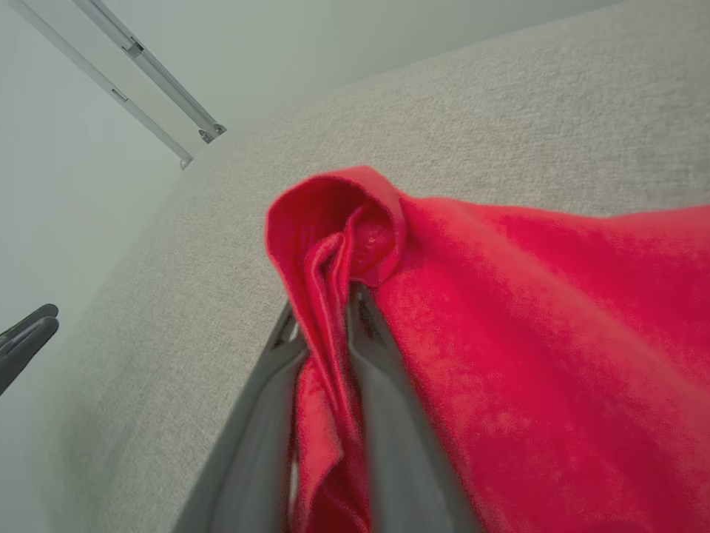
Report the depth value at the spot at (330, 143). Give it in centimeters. 30.6 centimeters.
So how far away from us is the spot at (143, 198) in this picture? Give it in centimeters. 83.0 centimeters.
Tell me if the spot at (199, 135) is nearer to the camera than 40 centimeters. No.
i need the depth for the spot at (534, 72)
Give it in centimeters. 23.4 centimeters.
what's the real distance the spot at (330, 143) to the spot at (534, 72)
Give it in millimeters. 150 millimeters.
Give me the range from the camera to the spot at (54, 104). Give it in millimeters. 633 millimeters.
